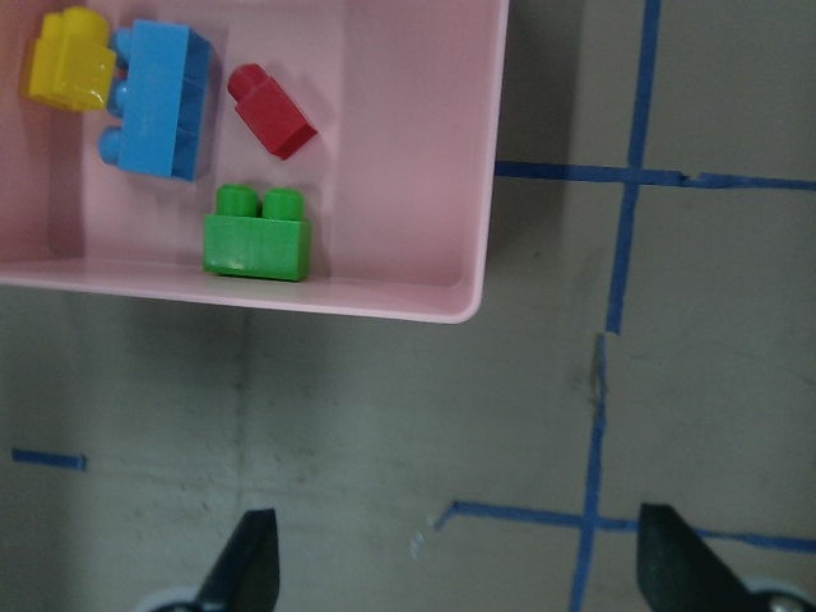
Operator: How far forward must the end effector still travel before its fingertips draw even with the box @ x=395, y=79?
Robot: Depth-wise, along the approach, the box @ x=395, y=79 lies in front of the fingers by 0.253 metres.
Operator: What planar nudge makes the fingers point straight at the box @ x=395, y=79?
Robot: For the TCP to aim directly at the box @ x=395, y=79, the required in-plane correction is 0.022 metres to the left and 0.181 metres up.
